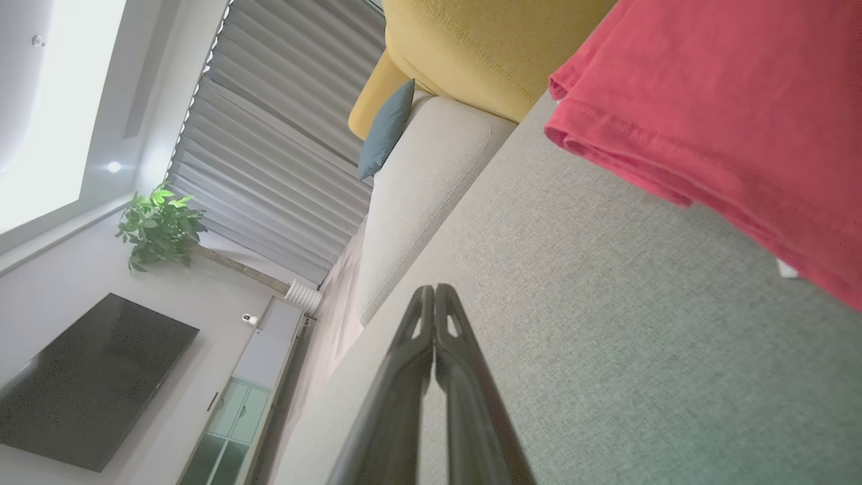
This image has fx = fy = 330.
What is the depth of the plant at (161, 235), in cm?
309.6
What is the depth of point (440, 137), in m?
0.832
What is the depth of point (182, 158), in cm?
355.2
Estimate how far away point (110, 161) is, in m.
3.050
